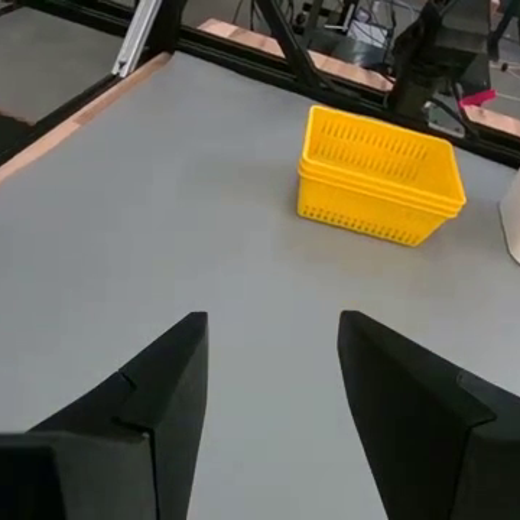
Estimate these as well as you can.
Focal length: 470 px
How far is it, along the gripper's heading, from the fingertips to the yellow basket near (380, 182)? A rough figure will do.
0.31 m

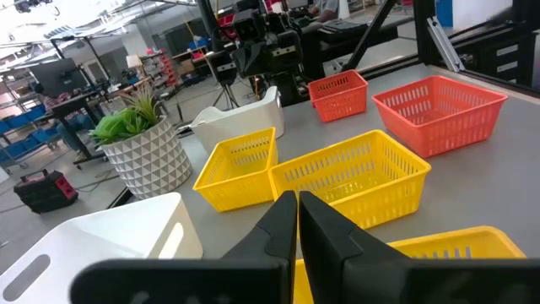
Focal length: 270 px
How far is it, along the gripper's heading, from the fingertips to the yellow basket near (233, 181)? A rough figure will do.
0.27 m

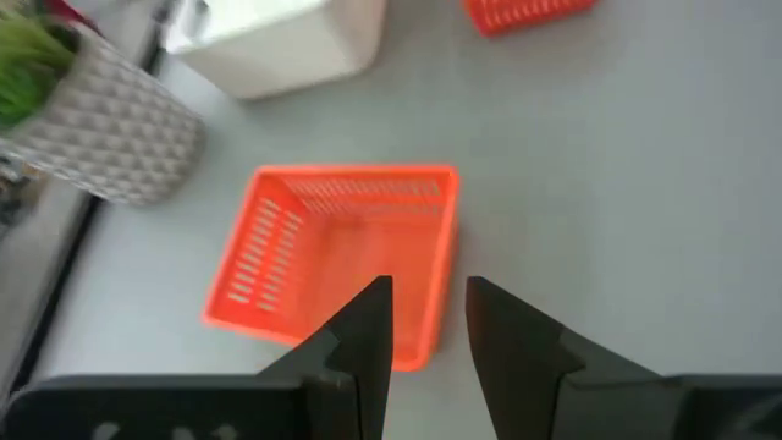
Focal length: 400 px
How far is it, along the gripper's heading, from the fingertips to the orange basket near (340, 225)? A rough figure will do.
0.19 m

